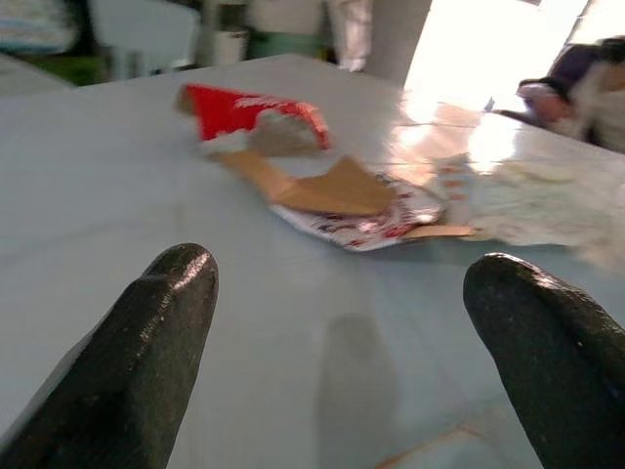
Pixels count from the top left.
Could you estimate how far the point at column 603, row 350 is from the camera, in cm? 6.4 cm
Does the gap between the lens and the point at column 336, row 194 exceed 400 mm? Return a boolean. False
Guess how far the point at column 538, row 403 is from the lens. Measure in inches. 2.9 in
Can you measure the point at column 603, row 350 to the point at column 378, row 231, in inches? 7.4 in
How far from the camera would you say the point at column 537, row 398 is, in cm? 7.5 cm
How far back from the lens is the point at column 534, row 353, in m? 0.075 m
